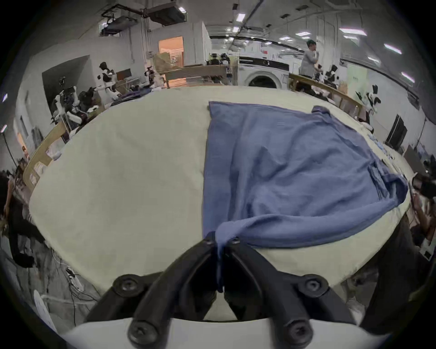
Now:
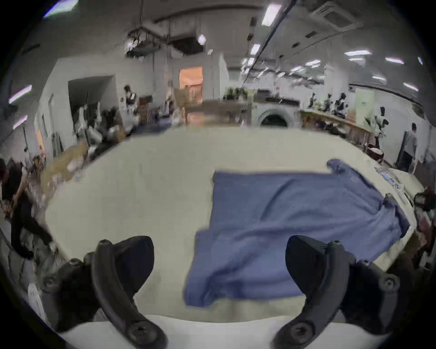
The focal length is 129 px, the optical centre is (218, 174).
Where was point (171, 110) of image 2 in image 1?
[151, 79]
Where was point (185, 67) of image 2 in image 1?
[164, 38]
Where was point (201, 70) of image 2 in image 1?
[181, 40]
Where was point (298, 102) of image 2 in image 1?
[286, 65]
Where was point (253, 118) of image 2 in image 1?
[240, 80]
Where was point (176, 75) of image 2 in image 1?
[155, 46]
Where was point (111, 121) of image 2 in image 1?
[90, 102]
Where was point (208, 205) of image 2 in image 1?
[196, 148]
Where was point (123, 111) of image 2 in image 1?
[101, 90]
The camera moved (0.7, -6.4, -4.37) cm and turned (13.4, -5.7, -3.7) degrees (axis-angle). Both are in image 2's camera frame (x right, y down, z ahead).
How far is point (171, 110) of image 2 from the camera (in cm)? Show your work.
Match in image 1: (151, 79)
Lens distortion: too large to triangulate
Estimated depth ≈ 328.2 cm
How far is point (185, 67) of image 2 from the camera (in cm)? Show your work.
Match in image 1: (164, 38)
Lens distortion: too large to triangulate
Estimated depth ≈ 449.3 cm
